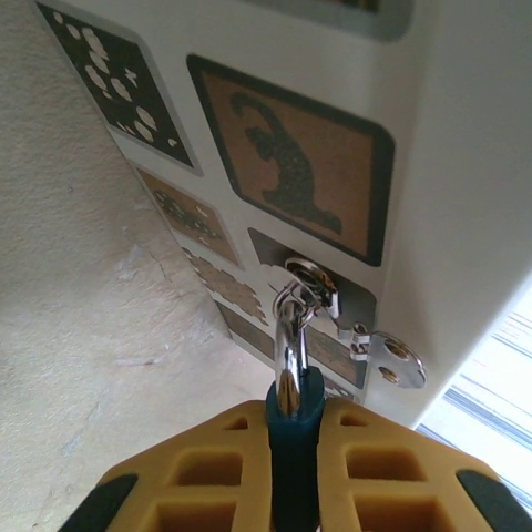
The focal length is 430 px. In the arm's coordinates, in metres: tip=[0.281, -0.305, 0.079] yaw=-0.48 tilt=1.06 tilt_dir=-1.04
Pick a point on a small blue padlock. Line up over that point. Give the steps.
Small blue padlock: pixel (294, 421)
Going straight down, the gripper lands at: (101, 290)
Offset right in the image ≈ -0.004 m
Offset up in the image ≈ 0.017 m (measured in the arm's xy plane; from this camera angle, the point appears below the landing spot)
Image right, in the arm's axes = (cos(yaw), sin(yaw)) = (cos(-0.48), sin(-0.48)) = (0.887, -0.462)
Image up, in the arm's axes = (-sin(yaw), cos(yaw)) = (0.462, 0.887)
Move = offset right × image right + offset up × image up = -0.004 × (0.887, -0.462) + 0.017 × (0.462, 0.887) = (0.004, 0.017) m
Goal = tip + move = (0.281, -0.305) + (0.004, 0.017) = (0.285, -0.288) m
Distance to move = √(0.004² + 0.017²) = 0.017 m
Lined up to begin with (within 0.02 m)? 0.017 < 0.02, so yes
